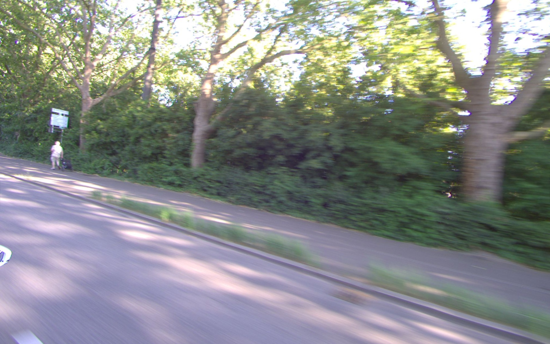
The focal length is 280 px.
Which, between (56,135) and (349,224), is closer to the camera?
(349,224)

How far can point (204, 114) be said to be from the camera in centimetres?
1343

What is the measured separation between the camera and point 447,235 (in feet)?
24.6

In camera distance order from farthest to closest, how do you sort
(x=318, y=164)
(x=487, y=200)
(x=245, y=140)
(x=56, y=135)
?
(x=56, y=135), (x=245, y=140), (x=318, y=164), (x=487, y=200)

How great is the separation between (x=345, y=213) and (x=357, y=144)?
215 cm

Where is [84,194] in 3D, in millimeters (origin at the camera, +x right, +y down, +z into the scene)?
(-6574, 486, 9679)

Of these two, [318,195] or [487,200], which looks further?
[318,195]

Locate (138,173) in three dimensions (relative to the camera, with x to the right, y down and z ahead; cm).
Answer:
(-672, -30, 1381)

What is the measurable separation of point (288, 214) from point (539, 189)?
273 inches

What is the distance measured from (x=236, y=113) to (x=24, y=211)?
24.3ft

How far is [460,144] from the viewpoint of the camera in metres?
8.43

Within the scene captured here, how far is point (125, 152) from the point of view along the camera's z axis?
1620 cm

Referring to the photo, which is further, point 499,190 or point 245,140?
point 245,140

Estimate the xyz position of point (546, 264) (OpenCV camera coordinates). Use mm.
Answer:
(6002, 1802, 6282)

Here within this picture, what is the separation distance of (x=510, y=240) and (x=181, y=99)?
47.9ft

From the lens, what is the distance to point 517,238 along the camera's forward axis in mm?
7042

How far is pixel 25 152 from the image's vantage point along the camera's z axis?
22.8m

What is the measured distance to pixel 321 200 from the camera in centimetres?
977

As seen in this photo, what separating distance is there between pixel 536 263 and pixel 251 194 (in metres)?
8.37

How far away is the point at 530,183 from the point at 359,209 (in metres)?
4.33

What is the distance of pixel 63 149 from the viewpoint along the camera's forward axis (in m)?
16.9

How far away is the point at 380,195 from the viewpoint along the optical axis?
8938mm

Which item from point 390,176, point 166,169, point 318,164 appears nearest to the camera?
point 390,176
